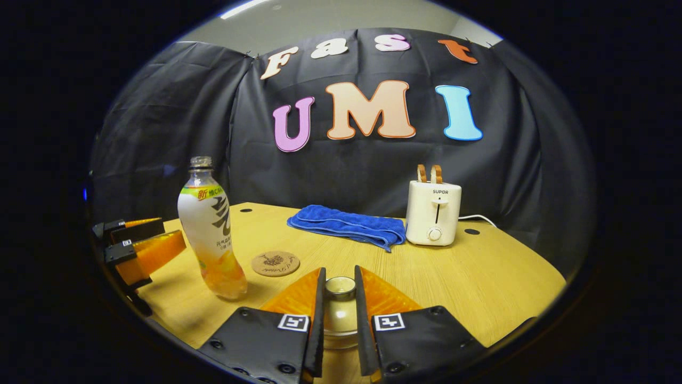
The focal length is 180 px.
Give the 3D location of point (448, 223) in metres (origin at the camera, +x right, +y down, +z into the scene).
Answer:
(0.243, 0.069, 0.330)

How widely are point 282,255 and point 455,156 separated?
0.681 metres

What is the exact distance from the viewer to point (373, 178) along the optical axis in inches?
27.27

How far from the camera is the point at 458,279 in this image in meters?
0.207

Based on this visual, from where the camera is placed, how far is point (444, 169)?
0.567m

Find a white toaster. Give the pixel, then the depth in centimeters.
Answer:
(432,213), 34.1 centimeters

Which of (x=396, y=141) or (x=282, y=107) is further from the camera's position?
(x=282, y=107)

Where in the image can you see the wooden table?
(479,277)

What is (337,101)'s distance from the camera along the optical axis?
2.287ft

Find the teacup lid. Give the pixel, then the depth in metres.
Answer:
(340, 290), 0.114 metres

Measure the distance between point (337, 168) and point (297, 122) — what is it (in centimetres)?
35.8

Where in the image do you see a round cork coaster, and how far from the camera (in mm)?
[275,263], 266 mm

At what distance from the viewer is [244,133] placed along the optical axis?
3.005 ft

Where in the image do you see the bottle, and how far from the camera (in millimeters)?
(210, 240), 130 millimeters

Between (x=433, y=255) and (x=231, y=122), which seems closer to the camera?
(x=433, y=255)

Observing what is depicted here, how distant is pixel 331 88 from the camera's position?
2.294 feet

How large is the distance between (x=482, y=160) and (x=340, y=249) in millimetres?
619

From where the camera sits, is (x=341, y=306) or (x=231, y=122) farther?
(x=231, y=122)

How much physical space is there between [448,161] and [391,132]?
0.877 feet

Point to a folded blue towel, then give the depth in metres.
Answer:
(346,224), 0.456 metres

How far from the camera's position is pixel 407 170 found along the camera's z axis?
2.102ft

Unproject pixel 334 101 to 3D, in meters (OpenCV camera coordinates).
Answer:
(-0.037, -0.519, 0.701)

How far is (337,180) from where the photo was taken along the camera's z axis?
2.449ft
